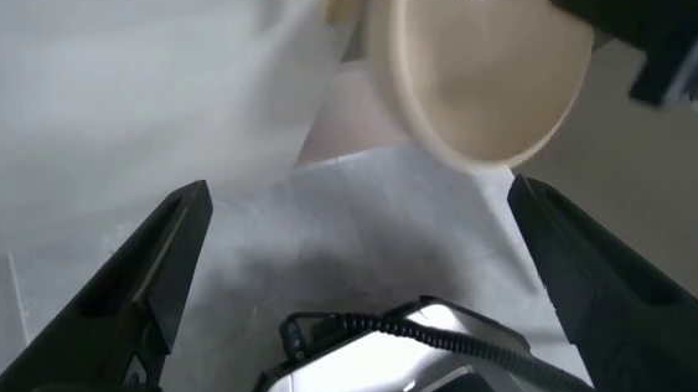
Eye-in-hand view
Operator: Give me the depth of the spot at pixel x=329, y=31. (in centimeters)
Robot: Depth: 25.2 cm.
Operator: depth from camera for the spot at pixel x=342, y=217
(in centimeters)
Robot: I'd estimate 75.9 cm.
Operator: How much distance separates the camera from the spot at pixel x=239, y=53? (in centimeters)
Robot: Looks like 23.8 cm.
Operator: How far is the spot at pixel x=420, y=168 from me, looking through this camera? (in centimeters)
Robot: Close to 80.8 cm.
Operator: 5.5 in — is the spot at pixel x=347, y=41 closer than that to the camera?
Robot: no
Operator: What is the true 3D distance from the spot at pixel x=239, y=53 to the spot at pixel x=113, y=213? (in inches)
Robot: 13.8 in or so.
